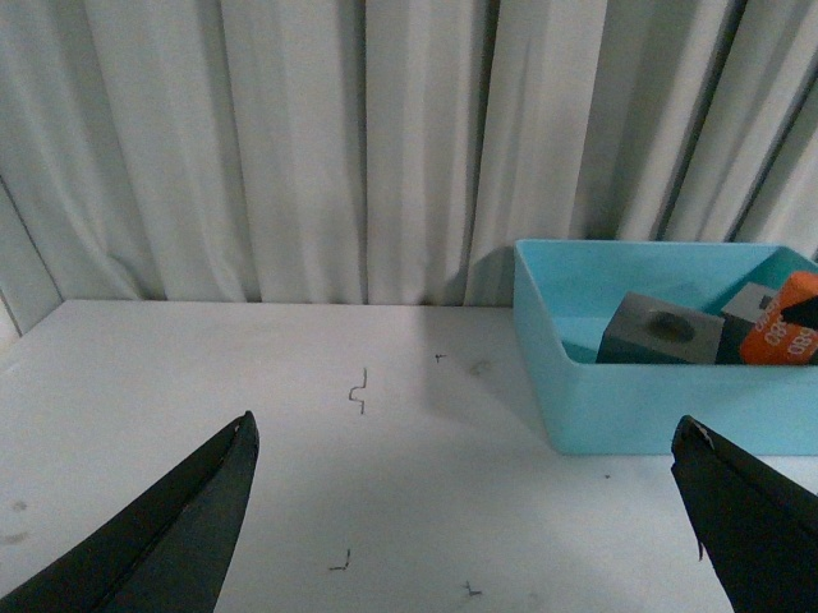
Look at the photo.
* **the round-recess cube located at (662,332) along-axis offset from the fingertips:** 30.9 cm
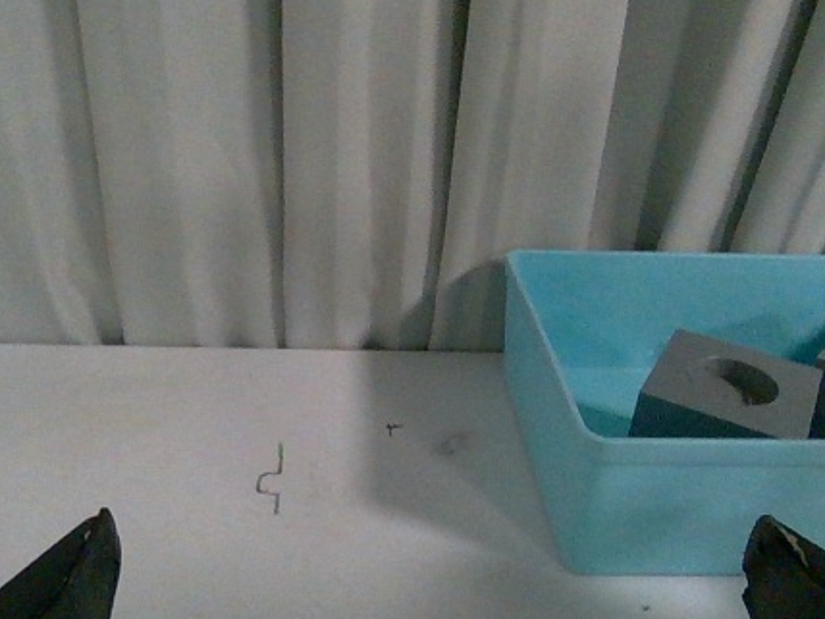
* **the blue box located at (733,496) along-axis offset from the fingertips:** 22.7 cm
